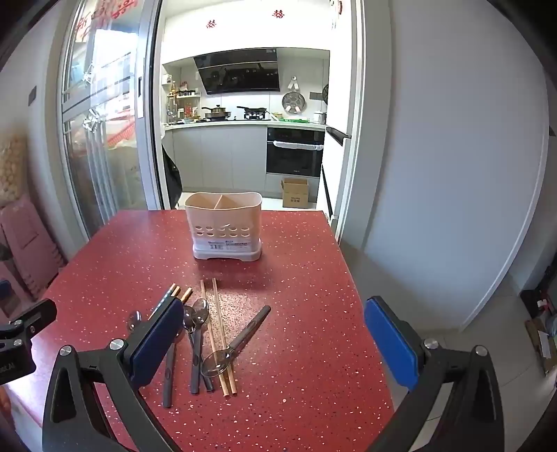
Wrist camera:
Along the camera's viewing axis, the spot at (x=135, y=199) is 84 centimeters out.
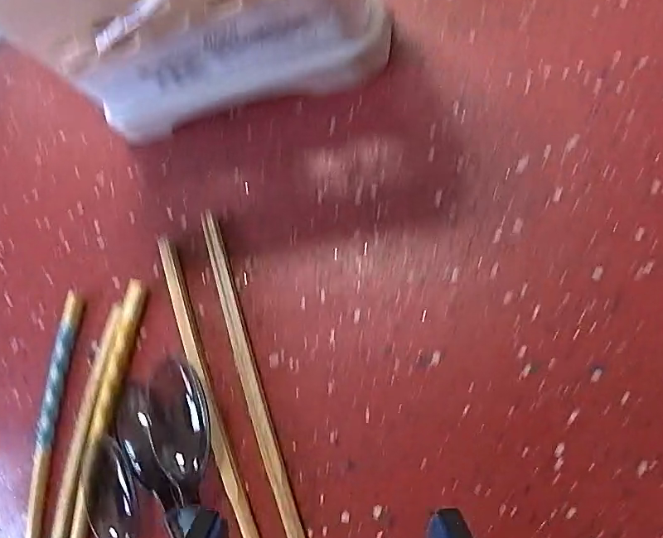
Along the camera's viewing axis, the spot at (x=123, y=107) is 24 centimeters out.
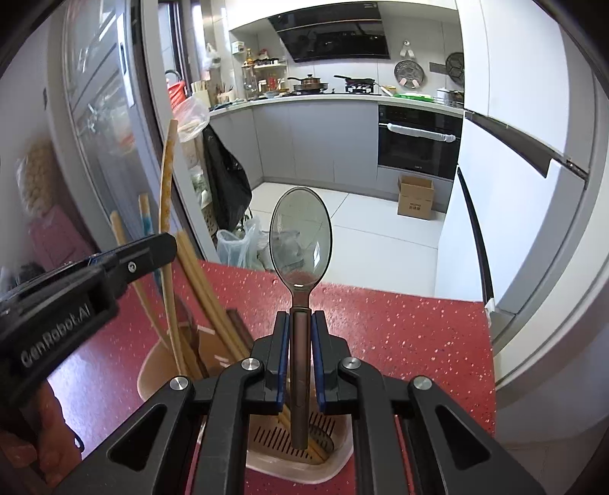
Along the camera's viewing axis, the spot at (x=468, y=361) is 23 centimeters out.
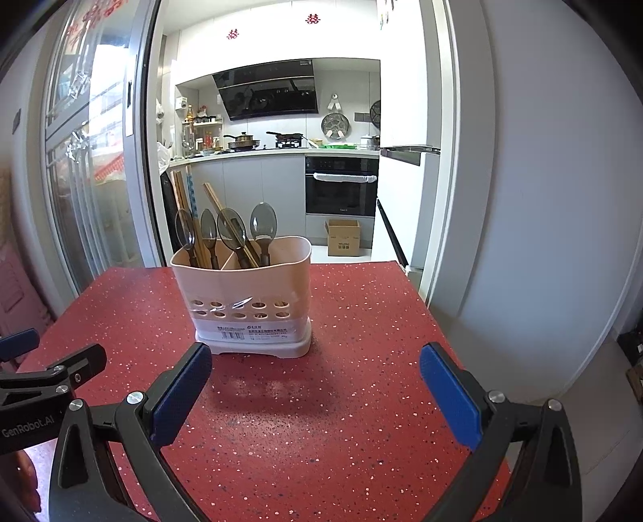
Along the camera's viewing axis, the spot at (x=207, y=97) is 190 centimeters out.
